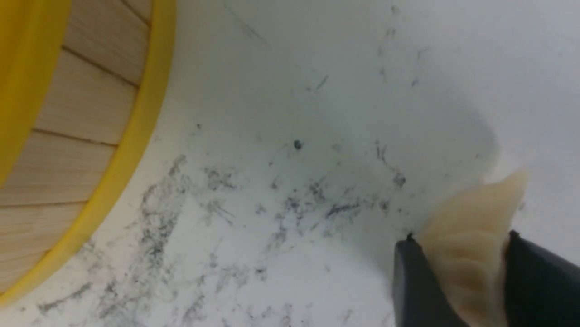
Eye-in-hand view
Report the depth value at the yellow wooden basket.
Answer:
10.0 centimetres
